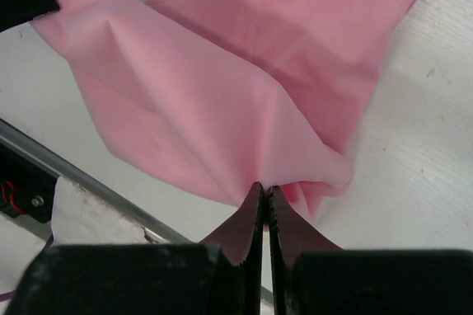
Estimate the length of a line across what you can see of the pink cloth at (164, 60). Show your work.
Actual size ≈ 22.5 cm
Opposite edges: (44, 39), (369, 97)
Size in pixels = sqrt((369 - 44)^2 + (97 - 39)^2) = 330 px
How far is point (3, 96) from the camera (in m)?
0.37
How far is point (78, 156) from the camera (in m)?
0.37
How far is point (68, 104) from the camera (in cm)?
34.8
